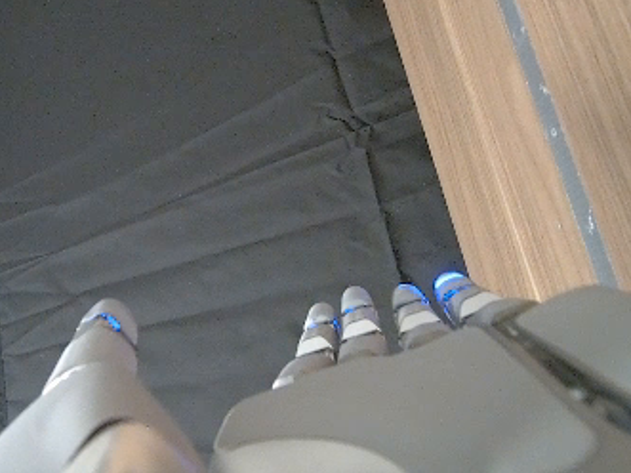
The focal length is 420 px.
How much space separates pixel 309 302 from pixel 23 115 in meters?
0.703

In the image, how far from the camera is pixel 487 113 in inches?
13.72

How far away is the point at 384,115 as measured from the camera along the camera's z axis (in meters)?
0.636

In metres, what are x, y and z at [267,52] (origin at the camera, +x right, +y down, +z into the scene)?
(-0.083, -0.273, 0.688)

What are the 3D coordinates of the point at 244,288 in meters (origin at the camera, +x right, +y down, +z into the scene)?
(-0.118, 0.078, 0.670)

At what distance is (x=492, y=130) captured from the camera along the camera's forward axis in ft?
1.137

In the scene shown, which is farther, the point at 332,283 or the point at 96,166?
the point at 96,166

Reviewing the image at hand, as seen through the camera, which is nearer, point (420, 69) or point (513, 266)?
point (513, 266)

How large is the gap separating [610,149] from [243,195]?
1.716 feet

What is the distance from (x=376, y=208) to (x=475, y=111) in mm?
269

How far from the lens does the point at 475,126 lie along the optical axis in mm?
381

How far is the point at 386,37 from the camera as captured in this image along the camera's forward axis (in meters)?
0.645

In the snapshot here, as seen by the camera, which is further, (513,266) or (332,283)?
(332,283)

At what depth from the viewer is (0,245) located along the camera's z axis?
2.531 feet

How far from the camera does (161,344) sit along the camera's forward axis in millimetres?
687

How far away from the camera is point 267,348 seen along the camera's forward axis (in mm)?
645

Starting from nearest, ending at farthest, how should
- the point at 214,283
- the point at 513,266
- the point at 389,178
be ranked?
the point at 513,266 < the point at 389,178 < the point at 214,283

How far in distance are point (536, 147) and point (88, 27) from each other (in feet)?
2.759

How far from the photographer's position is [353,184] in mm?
641

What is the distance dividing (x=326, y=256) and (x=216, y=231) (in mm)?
189

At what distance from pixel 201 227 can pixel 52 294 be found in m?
0.332

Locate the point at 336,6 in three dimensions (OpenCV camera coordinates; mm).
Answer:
(25, -320, 666)

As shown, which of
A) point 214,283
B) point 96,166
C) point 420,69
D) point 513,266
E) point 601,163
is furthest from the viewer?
point 96,166
